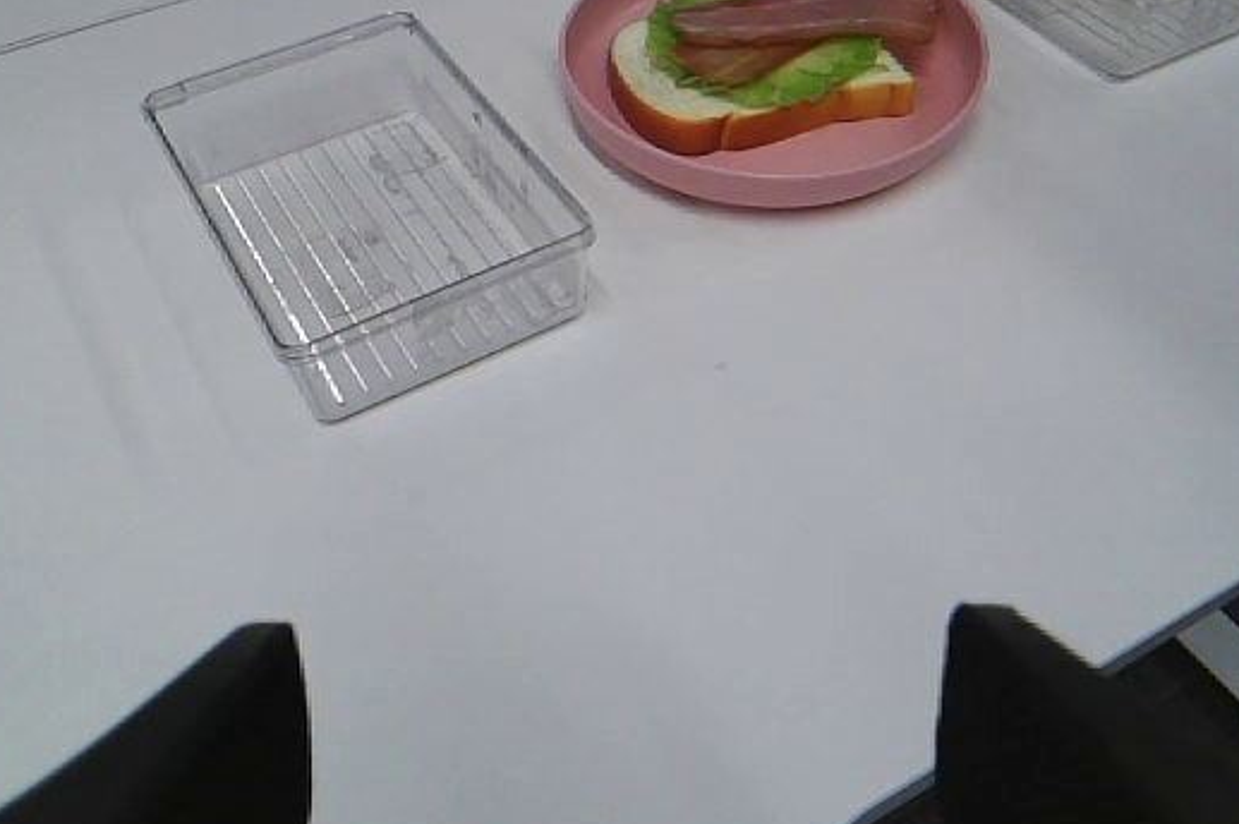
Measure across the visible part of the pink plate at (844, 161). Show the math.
Physical span ~ 20.5 cm
Edge pixels: (564, 69), (986, 69)
Span in the image = 986 - 564 = 422 px
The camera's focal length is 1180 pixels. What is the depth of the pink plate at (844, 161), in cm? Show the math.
Distance from the camera = focal length * physical span / span in the image = 1180 * 20.5 / 422 = 57.3 cm
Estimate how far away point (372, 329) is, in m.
0.442
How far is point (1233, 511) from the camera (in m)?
0.431
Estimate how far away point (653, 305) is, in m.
0.509
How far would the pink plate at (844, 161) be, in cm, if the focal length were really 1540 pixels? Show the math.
Distance from the camera = focal length * physical span / span in the image = 1540 * 20.5 / 422 = 74.8 cm
